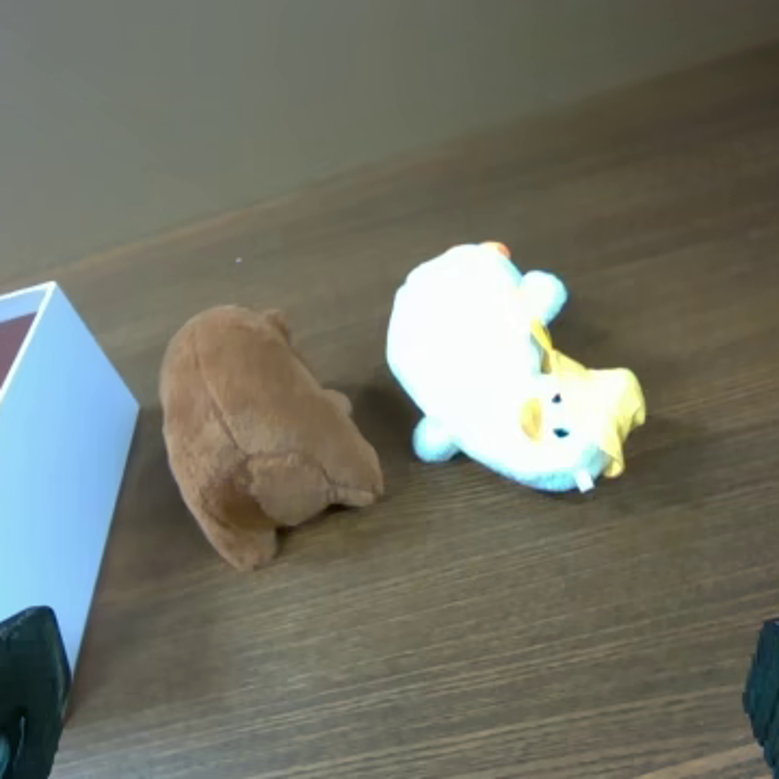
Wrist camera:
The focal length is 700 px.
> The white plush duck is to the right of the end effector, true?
yes
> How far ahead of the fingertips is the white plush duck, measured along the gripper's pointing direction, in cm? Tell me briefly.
17.7 centimeters.
